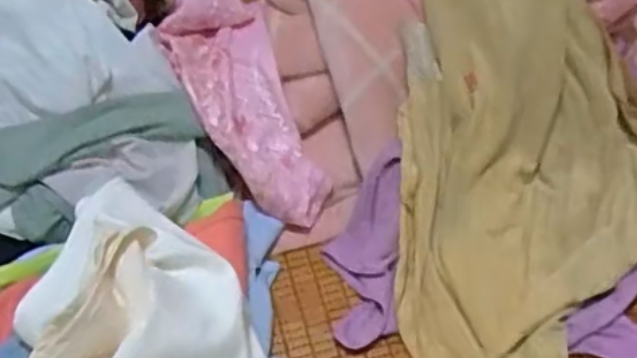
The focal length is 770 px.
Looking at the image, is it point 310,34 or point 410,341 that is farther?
point 310,34

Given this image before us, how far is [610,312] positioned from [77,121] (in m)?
0.74

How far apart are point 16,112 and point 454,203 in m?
0.61

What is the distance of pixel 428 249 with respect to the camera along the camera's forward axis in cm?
103.7

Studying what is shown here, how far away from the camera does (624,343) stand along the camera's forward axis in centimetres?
97.2

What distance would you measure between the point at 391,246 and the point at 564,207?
25.1 centimetres

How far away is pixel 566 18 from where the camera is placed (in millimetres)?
1058

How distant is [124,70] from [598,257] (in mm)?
685

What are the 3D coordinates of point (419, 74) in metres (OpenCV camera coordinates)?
(0.138, -0.143, 1.085)

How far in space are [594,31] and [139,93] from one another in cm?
62.5

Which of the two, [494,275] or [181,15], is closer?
[494,275]

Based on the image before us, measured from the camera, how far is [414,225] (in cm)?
104.8

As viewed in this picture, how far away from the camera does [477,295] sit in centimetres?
99.6

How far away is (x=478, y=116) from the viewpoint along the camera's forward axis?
42.04 inches

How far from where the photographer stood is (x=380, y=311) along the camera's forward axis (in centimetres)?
101.9

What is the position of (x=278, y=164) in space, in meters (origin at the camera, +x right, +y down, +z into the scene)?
(-0.059, -0.019, 1.111)

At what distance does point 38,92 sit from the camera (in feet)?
3.43

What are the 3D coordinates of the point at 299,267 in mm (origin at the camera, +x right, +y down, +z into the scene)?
(-27, 125, 1085)

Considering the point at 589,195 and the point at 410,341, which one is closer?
the point at 410,341

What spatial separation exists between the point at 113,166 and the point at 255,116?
0.22m

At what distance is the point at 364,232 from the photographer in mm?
1072
